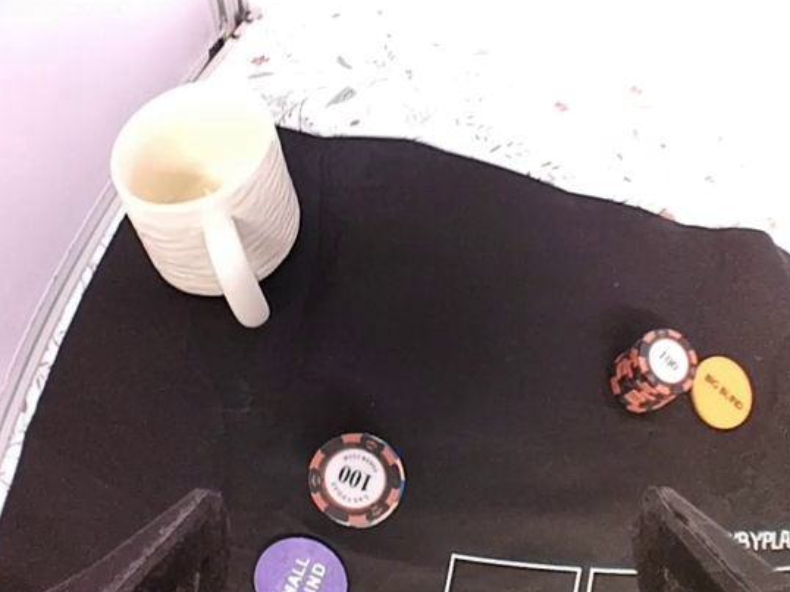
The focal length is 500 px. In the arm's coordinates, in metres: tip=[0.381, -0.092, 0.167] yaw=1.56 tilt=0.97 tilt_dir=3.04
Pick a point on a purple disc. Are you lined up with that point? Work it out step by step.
Purple disc: pixel (303, 583)
Spot straight below the gripper: (394, 527)
Error right in the image ≈ -0.045 m
Error up in the image ≈ -0.031 m
Image right, in the arm's axes = (cos(yaw), sin(yaw)) = (cos(1.56), sin(1.56)) = (0.011, 1.000)
Image up, in the arm's axes = (-sin(yaw), cos(yaw)) = (-1.000, 0.011)
Move = error right × image right + error up × image up = -0.045 × (0.011, 1.000) + (-0.031) × (-1.000, 0.011) = (0.031, -0.045) m
Goal = tip + move = (0.381, -0.092) + (0.031, -0.045) = (0.412, -0.137) m
Length of the move = √(0.031² + (-0.045)²) = 0.055 m
Lined up (within 0.02 m)? 0.055 ≥ 0.02, so no
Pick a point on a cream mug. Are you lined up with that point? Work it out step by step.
Cream mug: pixel (201, 179)
Spot straight below the gripper: (394, 527)
Error right in the image ≈ -0.130 m
Error up in the image ≈ 0.197 m
Image right, in the arm's axes = (cos(yaw), sin(yaw)) = (cos(1.56), sin(1.56)) = (0.011, 1.000)
Image up, in the arm's axes = (-sin(yaw), cos(yaw)) = (-1.000, 0.011)
Move = error right × image right + error up × image up = -0.130 × (0.011, 1.000) + 0.197 × (-1.000, 0.011) = (-0.198, -0.128) m
Goal = tip + move = (0.381, -0.092) + (-0.198, -0.128) = (0.183, -0.220) m
Length of the move = √((-0.198)² + (-0.128)²) = 0.236 m
Lined up (within 0.02 m)? 0.236 ≥ 0.02, so no
